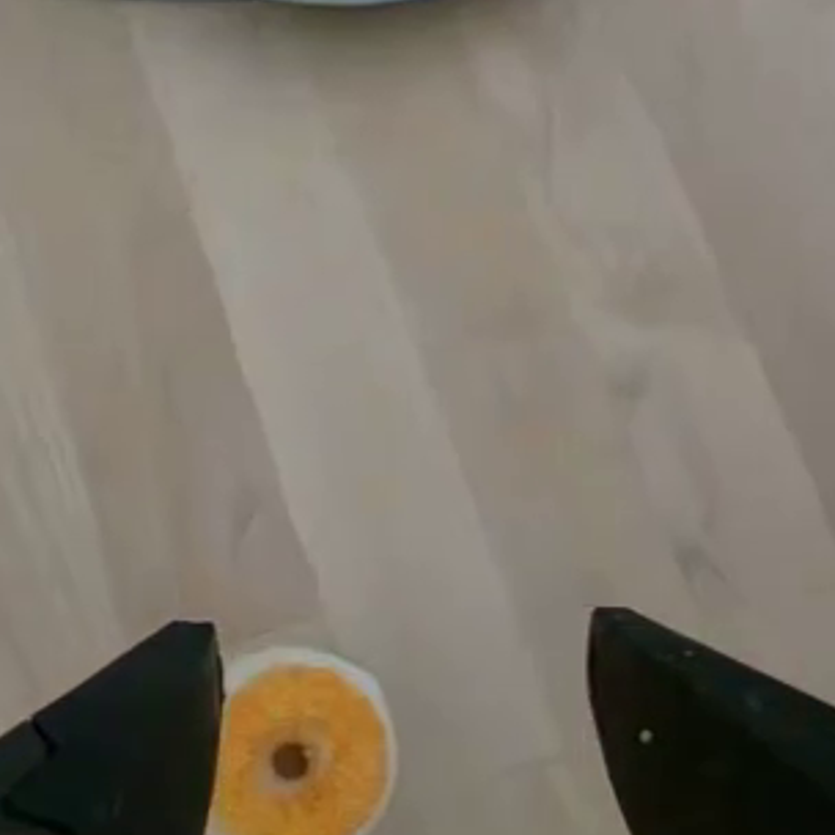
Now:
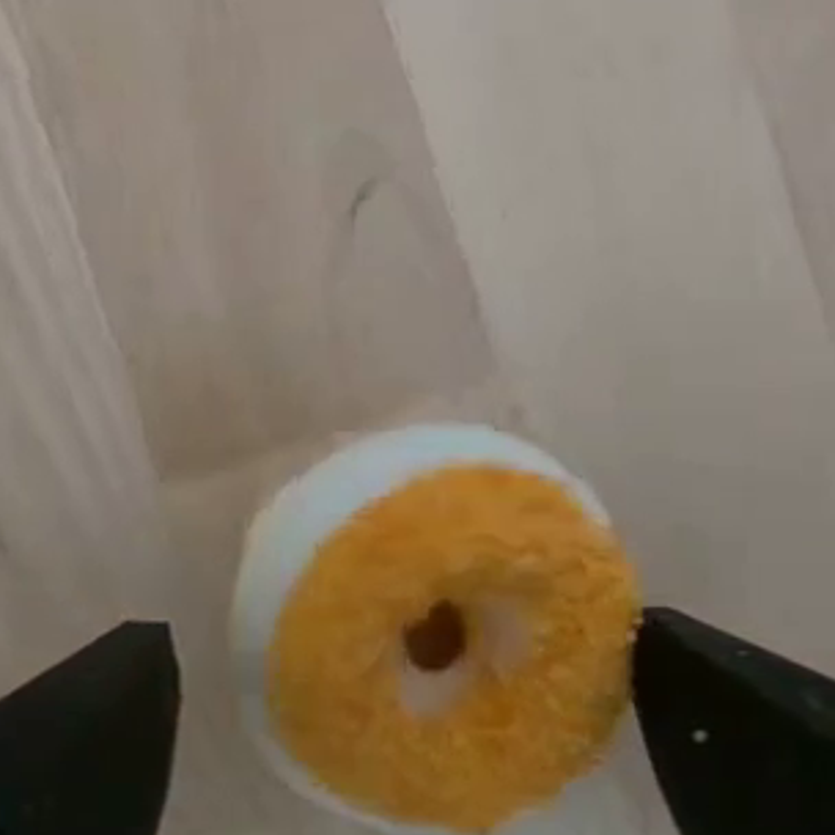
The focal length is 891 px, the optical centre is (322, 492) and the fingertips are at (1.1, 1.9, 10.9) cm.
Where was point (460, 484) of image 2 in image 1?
[288, 674]
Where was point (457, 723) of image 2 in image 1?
[290, 792]
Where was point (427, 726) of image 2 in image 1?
[276, 802]
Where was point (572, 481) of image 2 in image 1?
[351, 672]
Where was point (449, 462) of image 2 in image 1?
[291, 663]
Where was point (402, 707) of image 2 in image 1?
[260, 792]
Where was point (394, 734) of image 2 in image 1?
[257, 798]
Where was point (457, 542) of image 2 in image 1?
[294, 706]
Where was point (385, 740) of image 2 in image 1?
[252, 808]
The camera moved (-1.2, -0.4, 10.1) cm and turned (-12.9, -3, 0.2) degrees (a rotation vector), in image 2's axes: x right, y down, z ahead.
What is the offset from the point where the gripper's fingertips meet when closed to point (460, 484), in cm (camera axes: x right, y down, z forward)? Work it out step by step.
Match in image 1: (288, 674)
Lens distortion: small
Without the rotation = (288, 674) rotated by (12.9, 3, -0.2) degrees = (335, 471)
Shift in x = 335 − 460 = -125 px
Pixels from centre = 335 − 322 = 13 px
Depth = (focal length × move right − pixels from centre × move ahead) ÷ shift = (891 × (-1.2) − 13 × 10.1) ÷ (-125) = (-1069.2 − 131.3) ÷ (-125) = -1200.5 ÷ (-125) = 9.6 cm
Right of the camera = (x − centre x) × depth ÷ focal length = (460 − 322) × 9.6 ÷ 891 = 1.5 cm
Down from the camera = (y − centre y) × depth ÷ focal length = (484 − 492) × 9.6 ÷ 891 = -0.1 cm
From the fingertips = (right, down, depth) − fingertips = (1.5, -0.1, 9.6) − (1.1, 1.9, 10.9) = (0.4, -2.0, -1.3) cm
Between the fingers? no
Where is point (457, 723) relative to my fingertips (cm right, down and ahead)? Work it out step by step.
Match in image 1: (290, 792)
Lens distortion: small
Without the rotation = (290, 792) rotated by (12.9, 3, -0.2) degrees = (338, 581)
Shift in y = 581 − 723 = -142 px
Pixels from centre = 581 − 492 = 89 px
Depth = (focal length × move down − pixels from centre × move ahead) ÷ shift = (891 × (-0.4) − 89 × 10.1) ÷ (-142) = (-356.4 − 898.9) ÷ (-142) = -1255.3 ÷ (-142) = 8.8 cm
Right of the camera = (x − centre x) × depth ÷ focal length = (457 − 322) × 8.8 ÷ 891 = 1.3 cm
Down from the camera = (y − centre y) × depth ÷ focal length = (723 − 492) × 8.8 ÷ 891 = 2.3 cm
From the fingertips = (right, down, depth) − fingertips = (1.3, 2.3, 8.8) − (1.1, 1.9, 10.9) = (0.2, 0.4, -2.1) cm
Between the fingers? yes
